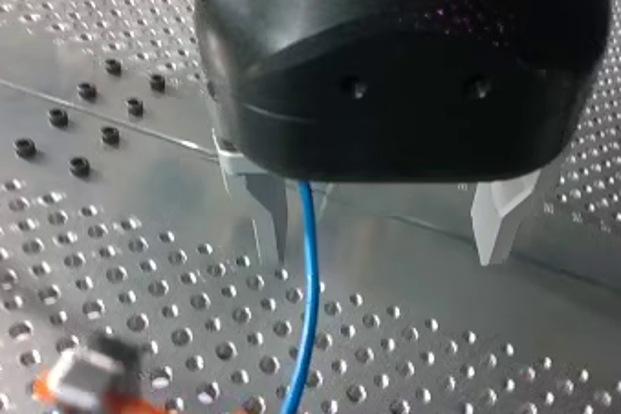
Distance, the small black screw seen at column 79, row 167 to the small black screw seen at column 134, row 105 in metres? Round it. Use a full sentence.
The vector from the small black screw seen at column 79, row 167 to the small black screw seen at column 134, row 105 has a length of 0.06 metres.
